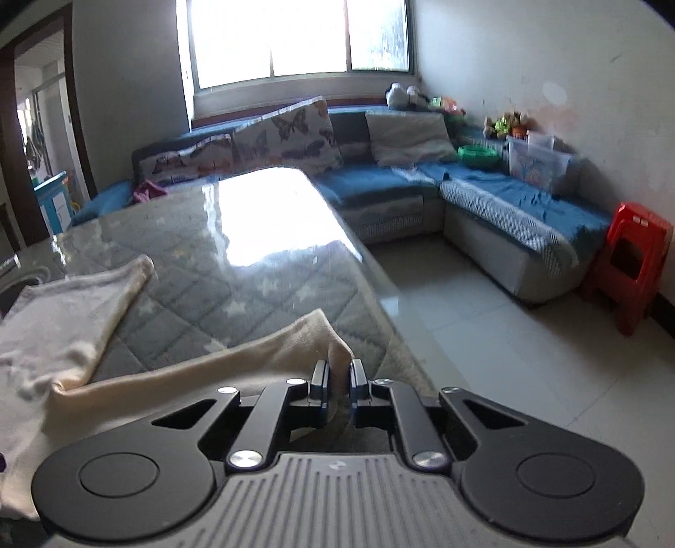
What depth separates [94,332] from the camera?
9.14 inches

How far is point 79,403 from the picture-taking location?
0.16 metres

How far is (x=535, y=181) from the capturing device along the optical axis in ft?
4.69

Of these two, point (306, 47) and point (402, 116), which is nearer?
point (402, 116)

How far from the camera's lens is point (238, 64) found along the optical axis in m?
2.11

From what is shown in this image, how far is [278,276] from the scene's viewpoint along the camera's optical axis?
0.983 ft

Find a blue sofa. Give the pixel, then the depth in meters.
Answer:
(380, 186), 1.521 meters

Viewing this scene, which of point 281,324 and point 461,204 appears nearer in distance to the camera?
point 281,324

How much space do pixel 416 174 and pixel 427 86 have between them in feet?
5.14

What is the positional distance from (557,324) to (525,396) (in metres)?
0.46

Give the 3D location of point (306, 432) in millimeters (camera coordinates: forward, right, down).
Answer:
(156, -16, 75)

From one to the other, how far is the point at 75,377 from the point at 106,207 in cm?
144.7

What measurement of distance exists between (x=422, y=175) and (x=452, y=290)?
2.371ft

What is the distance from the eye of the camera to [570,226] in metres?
1.04

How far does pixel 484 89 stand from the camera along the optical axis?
5.923 feet

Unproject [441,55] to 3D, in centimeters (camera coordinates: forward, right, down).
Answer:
(206.3, 92.9, -209.3)

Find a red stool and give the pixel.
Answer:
(633, 261)

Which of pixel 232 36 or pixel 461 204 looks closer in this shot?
pixel 461 204

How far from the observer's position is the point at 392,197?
1520 mm
